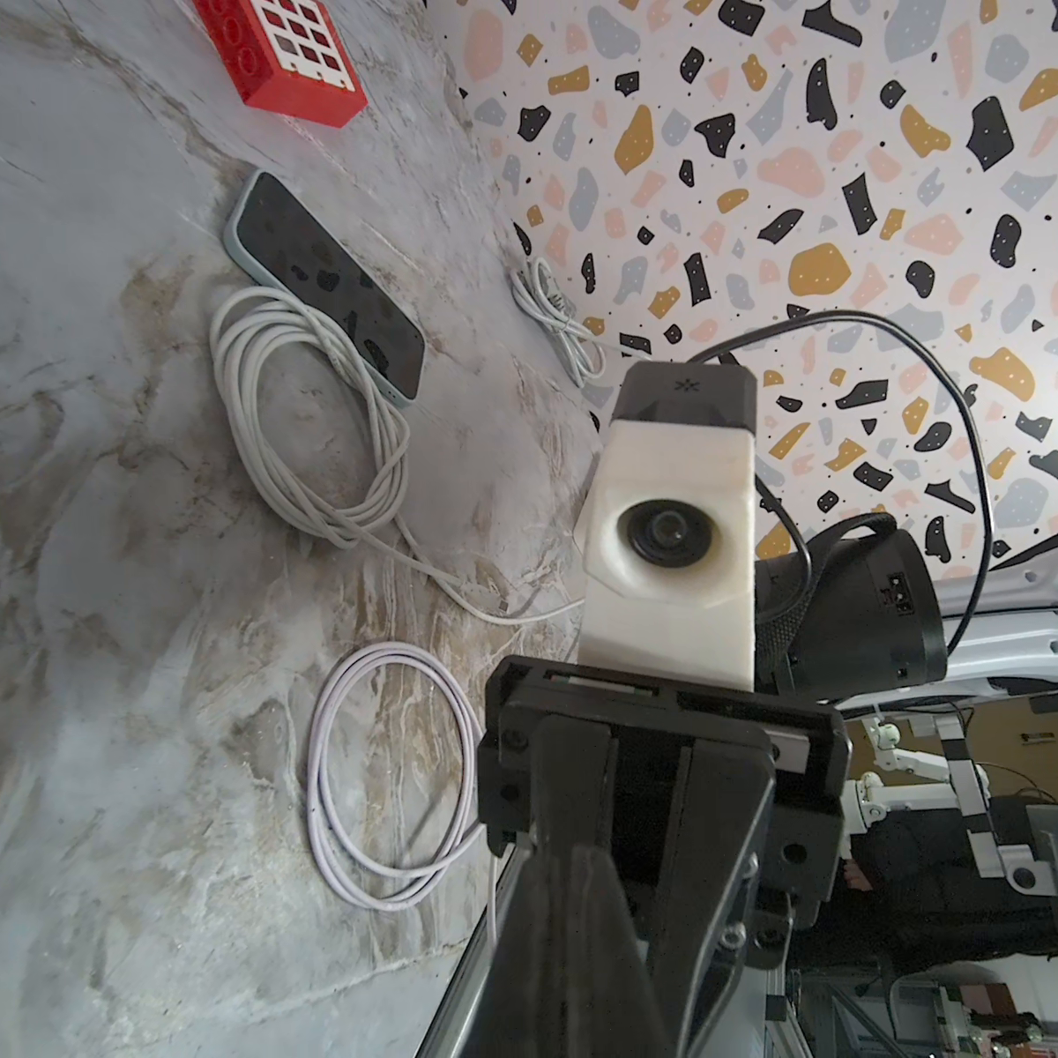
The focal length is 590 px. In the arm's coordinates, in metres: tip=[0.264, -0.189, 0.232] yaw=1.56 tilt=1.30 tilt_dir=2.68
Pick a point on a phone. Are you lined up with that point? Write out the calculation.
Phone: at (282, 248)
Spot straight below the gripper: (2, 927)
Gap right in the picture ~ -0.009 m (measured in the arm's xy plane; from this camera angle, the point appears right of the landing spot)
Gap up in the picture ~ 0.335 m
Picture right, in the arm's axes = (cos(yaw), sin(yaw)) = (cos(1.56), sin(1.56)) = (0.011, 1.000)
Picture up, in the arm's axes = (-sin(yaw), cos(yaw)) = (-1.000, 0.011)
Move = gap right * picture right + gap up * picture up = -0.009 * (0.011, 1.000) + 0.335 * (-1.000, 0.011) = (-0.335, -0.005) m
Goal = tip + move = (0.264, -0.189) + (-0.335, -0.005) = (-0.071, -0.194) m
Length of the move = sqrt((-0.335)**2 + (-0.005)**2) = 0.335 m
Lined up (within 0.02 m)? 0.335 >= 0.02, so no
